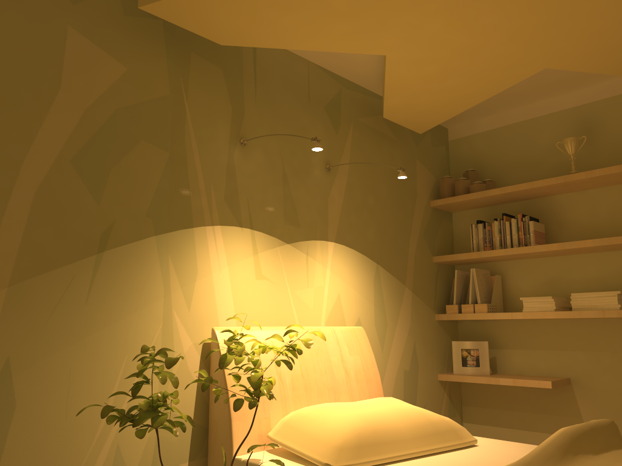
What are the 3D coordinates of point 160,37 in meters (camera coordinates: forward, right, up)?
(2.39, -0.67, 0.87)

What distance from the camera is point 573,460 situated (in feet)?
6.09

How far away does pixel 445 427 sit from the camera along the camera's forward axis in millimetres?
2259

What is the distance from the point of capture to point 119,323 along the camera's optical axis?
82.4 inches

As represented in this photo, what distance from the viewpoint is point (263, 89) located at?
2.80 metres

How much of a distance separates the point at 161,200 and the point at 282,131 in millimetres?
846

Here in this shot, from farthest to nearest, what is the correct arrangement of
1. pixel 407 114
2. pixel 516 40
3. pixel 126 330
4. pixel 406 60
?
pixel 407 114 → pixel 406 60 → pixel 516 40 → pixel 126 330

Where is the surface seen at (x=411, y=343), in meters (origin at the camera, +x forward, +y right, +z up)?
(3.46, 0.65, -0.71)

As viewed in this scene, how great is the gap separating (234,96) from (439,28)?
1012 mm

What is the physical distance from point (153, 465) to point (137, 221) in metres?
0.97

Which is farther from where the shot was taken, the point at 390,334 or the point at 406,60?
the point at 390,334

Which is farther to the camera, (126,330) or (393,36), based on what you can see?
(393,36)

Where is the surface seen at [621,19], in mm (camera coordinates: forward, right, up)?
(2254, 1298, 893)

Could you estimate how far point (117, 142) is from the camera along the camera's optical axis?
2.18 meters

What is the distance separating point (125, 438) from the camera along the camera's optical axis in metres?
2.05

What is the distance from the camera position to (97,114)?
2.13 m

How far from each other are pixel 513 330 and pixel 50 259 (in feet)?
9.50

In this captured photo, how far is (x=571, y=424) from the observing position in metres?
3.29

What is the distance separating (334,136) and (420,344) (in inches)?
57.8

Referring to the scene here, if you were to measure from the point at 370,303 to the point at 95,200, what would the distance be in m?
1.73

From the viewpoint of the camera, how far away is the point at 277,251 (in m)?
2.73

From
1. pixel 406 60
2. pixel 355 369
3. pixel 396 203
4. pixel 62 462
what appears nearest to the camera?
pixel 62 462

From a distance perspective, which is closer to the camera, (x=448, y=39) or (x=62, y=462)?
(x=62, y=462)
